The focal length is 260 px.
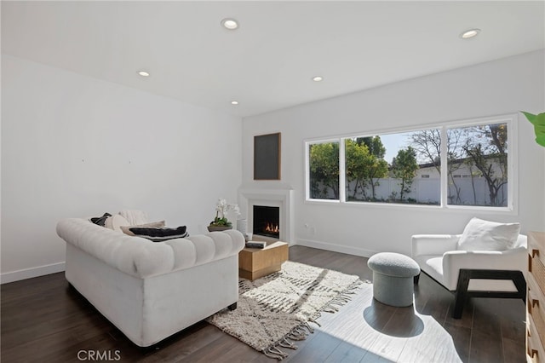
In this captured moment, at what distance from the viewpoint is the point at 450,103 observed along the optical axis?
3.53m

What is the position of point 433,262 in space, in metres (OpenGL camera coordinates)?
(1.68, -0.85, -2.75)

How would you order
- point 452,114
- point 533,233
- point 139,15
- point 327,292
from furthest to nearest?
point 452,114
point 327,292
point 139,15
point 533,233

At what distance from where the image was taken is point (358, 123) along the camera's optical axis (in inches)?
172

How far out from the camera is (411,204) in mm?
3953

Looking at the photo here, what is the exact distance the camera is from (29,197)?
3.28m

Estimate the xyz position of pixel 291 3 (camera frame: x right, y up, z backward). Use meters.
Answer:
(0.16, 1.49, -2.21)

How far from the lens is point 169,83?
402 centimetres

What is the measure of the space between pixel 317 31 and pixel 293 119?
2.59 m

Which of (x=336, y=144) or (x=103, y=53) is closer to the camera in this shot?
(x=103, y=53)

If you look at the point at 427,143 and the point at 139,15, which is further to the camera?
the point at 427,143

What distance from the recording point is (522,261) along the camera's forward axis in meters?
2.26

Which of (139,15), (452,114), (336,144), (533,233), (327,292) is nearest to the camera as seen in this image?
(533,233)

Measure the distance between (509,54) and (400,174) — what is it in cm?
188

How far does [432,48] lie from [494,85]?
103 cm

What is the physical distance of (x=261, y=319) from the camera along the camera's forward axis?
2.27 meters

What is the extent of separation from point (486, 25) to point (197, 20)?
2750mm

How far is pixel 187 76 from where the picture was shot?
3.75 metres

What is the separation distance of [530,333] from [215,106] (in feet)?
16.8

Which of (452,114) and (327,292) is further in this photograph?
(452,114)

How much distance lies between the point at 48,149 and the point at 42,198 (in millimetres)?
646

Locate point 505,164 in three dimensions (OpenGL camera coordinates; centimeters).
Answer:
(289, 22, -325)

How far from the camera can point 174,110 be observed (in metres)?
4.83
